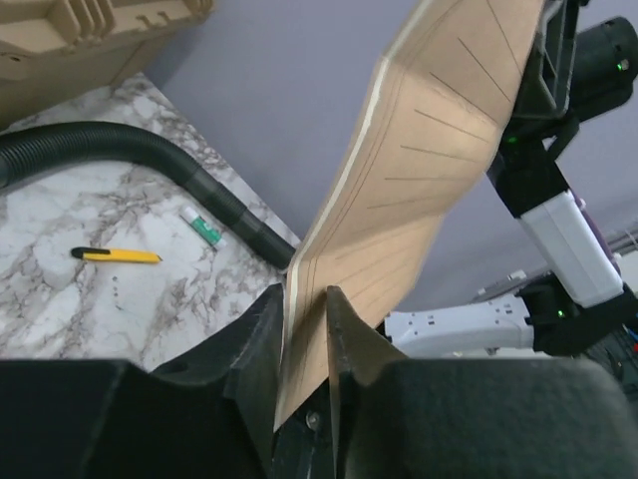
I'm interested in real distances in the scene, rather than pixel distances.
measured distance the spot at (325, 408) to the spot at (419, 167): 52.9cm
line length the spot at (234, 326) to the spot at (124, 156): 52.3cm
more distant of the spot at (234, 326) / the spot at (458, 269): the spot at (458, 269)
measured depth of the spot at (325, 408): 60.6cm
depth to the spot at (419, 167): 16.2cm
depth to the spot at (124, 156): 53.6cm
depth reading for the spot at (521, 385): 3.2cm
range the spot at (438, 276) to the spot at (521, 385): 86.0cm
